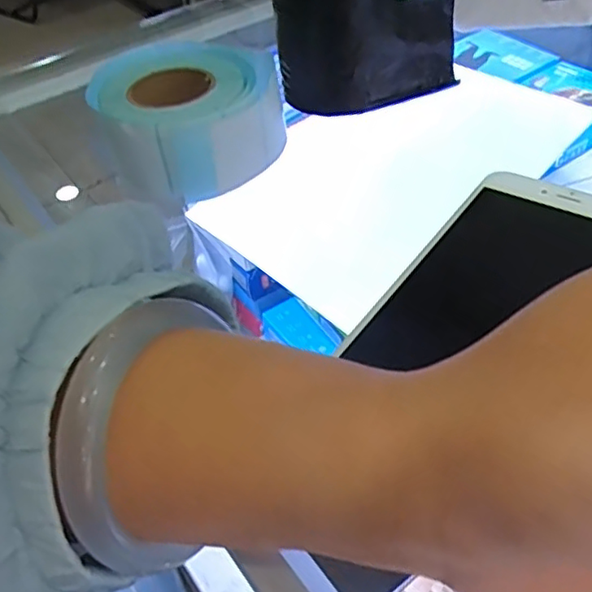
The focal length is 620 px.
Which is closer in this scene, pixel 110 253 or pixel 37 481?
pixel 37 481

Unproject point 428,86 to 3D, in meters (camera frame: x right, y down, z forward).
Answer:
(0.077, -0.121, 0.358)

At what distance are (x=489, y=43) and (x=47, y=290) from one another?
639 mm

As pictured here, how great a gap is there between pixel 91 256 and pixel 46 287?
1.8 cm

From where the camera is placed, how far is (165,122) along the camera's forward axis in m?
0.28

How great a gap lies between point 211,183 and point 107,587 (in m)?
0.19

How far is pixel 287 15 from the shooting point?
0.33 metres

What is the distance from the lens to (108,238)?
179mm

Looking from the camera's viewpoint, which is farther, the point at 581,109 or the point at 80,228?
the point at 581,109

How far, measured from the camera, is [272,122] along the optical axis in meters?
0.31

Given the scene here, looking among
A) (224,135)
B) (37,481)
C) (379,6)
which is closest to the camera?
(37,481)

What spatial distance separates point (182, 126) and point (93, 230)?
124 mm

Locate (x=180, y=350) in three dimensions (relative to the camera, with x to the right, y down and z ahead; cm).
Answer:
(-2.7, 1.3, 14.8)

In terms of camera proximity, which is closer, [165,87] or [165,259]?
[165,259]

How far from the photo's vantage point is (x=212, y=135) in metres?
0.28

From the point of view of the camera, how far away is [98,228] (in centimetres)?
17.6

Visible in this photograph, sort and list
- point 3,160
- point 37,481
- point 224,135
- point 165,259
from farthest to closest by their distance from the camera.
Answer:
point 3,160 > point 224,135 > point 165,259 > point 37,481

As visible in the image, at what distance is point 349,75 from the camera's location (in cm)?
33.7

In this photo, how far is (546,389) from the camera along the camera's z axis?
3.86 inches

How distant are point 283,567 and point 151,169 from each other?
0.20 m

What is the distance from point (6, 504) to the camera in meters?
0.14

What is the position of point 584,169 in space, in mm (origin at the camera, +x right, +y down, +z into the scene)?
(253, -111, 546)

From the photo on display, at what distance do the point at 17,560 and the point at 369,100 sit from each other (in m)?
0.29
